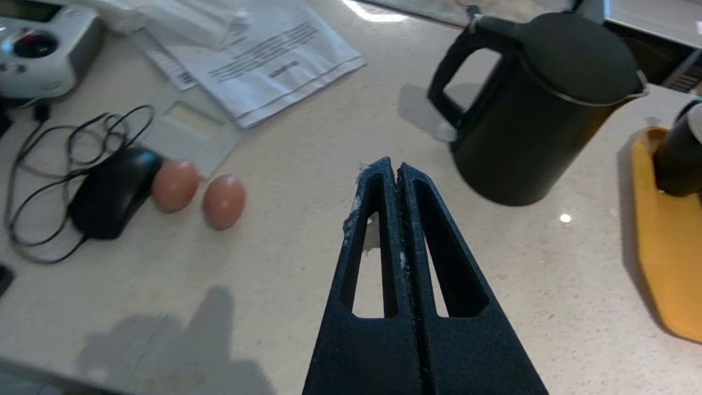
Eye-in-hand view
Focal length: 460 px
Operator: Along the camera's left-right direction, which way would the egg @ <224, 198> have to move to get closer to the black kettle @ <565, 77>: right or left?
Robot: Right.
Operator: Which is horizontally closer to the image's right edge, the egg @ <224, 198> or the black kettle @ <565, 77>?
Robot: The black kettle.
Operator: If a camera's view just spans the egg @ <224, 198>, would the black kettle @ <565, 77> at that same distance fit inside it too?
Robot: No.
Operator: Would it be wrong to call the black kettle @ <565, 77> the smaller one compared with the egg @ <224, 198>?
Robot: Yes.
